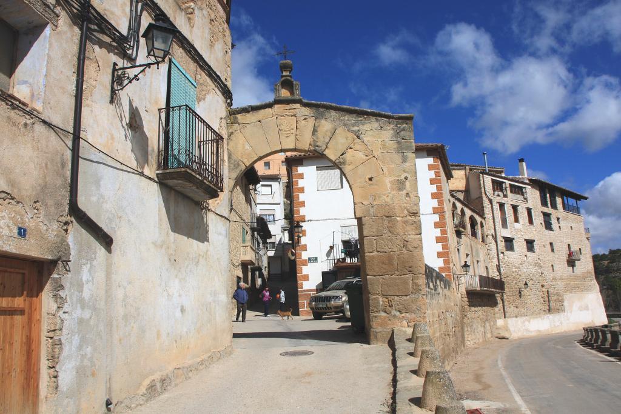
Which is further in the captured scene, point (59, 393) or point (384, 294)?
point (384, 294)

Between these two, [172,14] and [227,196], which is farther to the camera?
[227,196]

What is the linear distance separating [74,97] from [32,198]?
43.8 inches

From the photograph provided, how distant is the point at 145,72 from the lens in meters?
6.01

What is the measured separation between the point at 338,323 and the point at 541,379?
5.29 metres

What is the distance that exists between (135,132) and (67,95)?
4.17 ft

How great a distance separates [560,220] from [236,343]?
40687mm

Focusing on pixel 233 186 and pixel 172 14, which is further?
pixel 233 186

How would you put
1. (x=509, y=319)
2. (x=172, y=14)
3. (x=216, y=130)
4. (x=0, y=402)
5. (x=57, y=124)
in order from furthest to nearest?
(x=509, y=319)
(x=216, y=130)
(x=172, y=14)
(x=57, y=124)
(x=0, y=402)

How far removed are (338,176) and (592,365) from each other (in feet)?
39.4

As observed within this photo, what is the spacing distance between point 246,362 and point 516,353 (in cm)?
1464

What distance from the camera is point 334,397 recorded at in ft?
18.5

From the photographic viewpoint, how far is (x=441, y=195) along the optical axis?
22.5 metres

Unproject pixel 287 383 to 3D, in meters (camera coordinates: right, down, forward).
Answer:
(-0.29, 2.21, 6.31)

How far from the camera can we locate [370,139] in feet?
29.6

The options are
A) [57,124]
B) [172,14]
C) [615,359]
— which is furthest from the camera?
[615,359]

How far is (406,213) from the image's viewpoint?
873cm

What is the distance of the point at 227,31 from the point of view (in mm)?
9156

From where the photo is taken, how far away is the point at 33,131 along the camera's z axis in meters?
3.96

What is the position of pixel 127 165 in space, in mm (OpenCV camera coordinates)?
(-1959, -447, 5375)

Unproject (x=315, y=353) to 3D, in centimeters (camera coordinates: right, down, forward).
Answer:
(8, 235, 810)

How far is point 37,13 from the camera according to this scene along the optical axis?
161 inches

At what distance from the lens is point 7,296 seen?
3781mm
